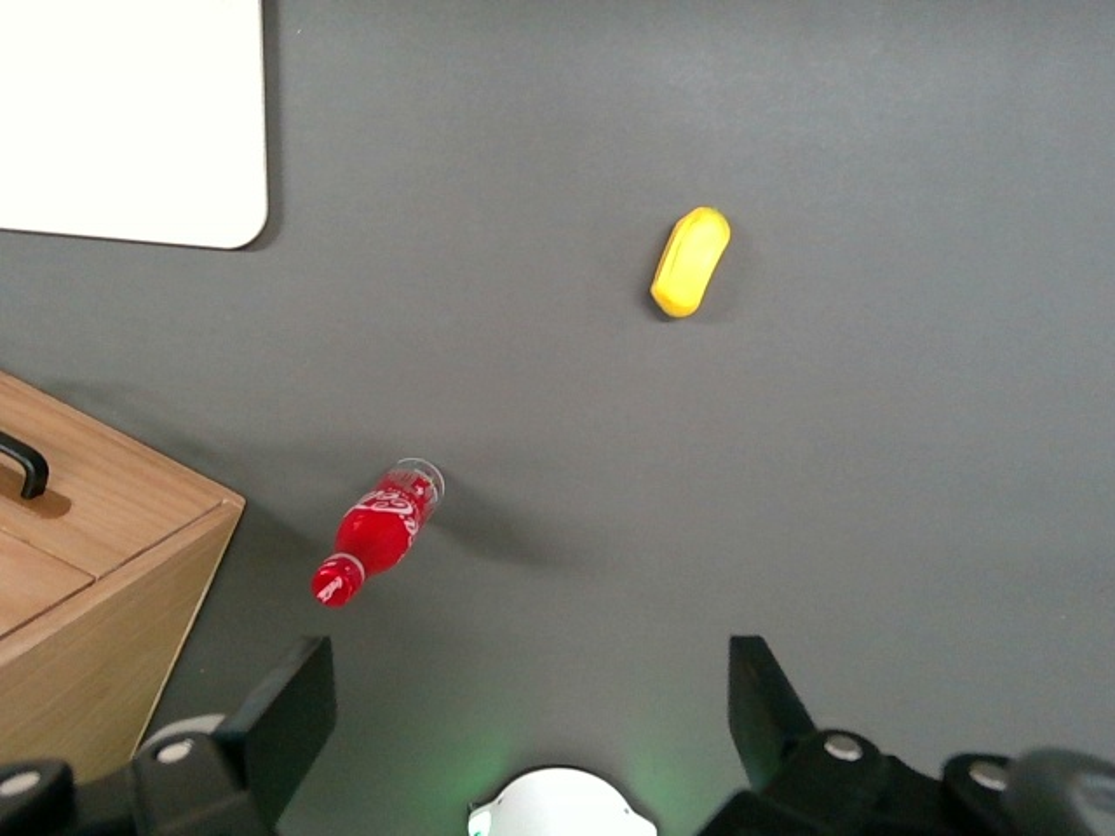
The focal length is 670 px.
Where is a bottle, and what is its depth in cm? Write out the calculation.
Position in the image: (377, 530)
Endpoints: (351, 508), (401, 557)
Apparent size = √((401 - 351)² + (557 - 508)²) = 70 px
Real size ≈ 5.0 cm
Distance from the camera = focal length · real size / apparent size = 670 · 5.0 / 70 = 47.9 cm
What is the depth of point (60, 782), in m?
0.097
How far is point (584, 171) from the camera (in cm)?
51.4
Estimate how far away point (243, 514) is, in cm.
60.4
